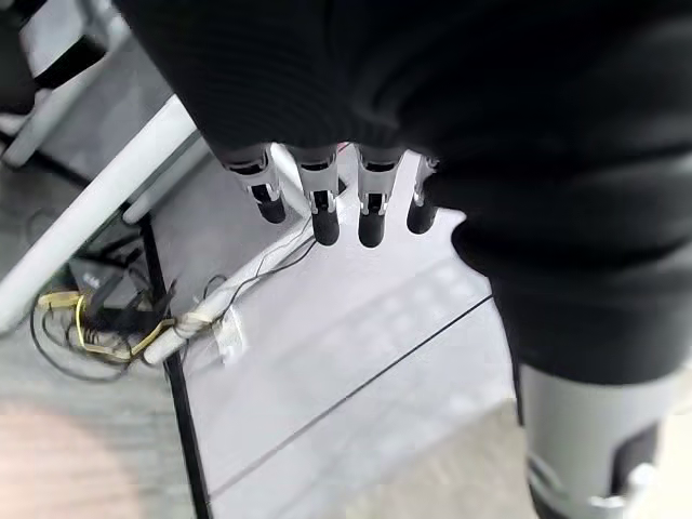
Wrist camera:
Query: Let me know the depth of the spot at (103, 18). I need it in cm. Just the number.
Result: 75.8
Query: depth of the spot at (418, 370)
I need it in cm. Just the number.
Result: 67.1
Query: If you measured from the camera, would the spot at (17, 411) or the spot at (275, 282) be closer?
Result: spot at (17, 411)
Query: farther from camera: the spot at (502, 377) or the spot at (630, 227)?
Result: spot at (502, 377)
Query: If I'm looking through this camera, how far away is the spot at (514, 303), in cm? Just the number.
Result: 7.0
